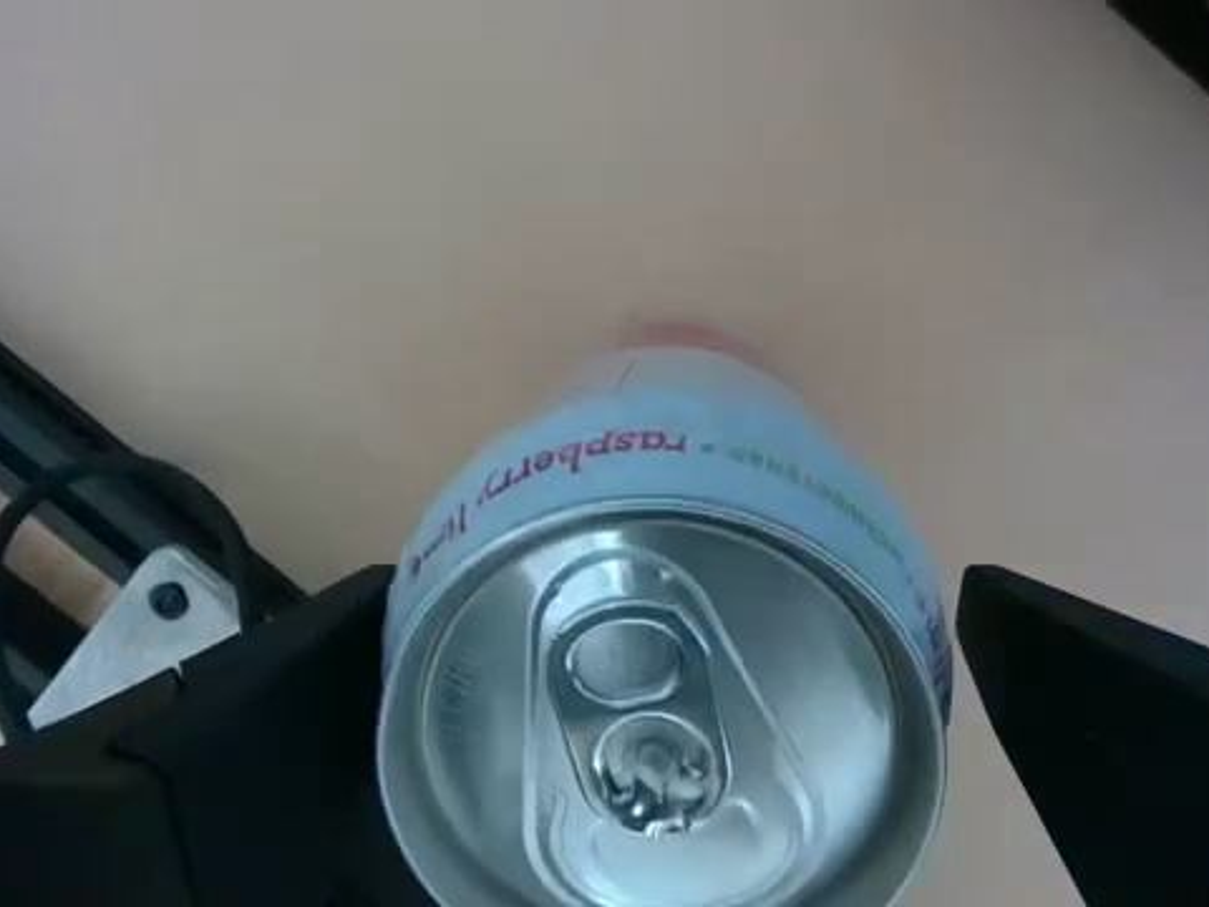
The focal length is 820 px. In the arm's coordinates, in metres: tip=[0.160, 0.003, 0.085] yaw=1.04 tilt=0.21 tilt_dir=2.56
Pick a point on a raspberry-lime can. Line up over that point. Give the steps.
Raspberry-lime can: pixel (666, 719)
Where the gripper would land: (685, 603)
Gap right in the image ≈ -0.004 m
Gap up in the image ≈ -0.003 m
Image right, in the arm's axes = (cos(yaw), sin(yaw)) = (cos(1.04), sin(1.04)) = (0.506, 0.862)
Image up, in the arm's axes = (-sin(yaw), cos(yaw)) = (-0.862, 0.506)
Move = gap right × image right + gap up × image up = -0.004 × (0.506, 0.862) + (-0.003) × (-0.862, 0.506) = (0.001, -0.005) m
Target = tip + move = (0.160, 0.003) + (0.001, -0.005) = (0.161, -0.002) m
Length of the move = √(0.001² + (-0.005)²) = 0.005 m
Lined up already (within 0.02 m)? 0.005 < 0.02, so yes
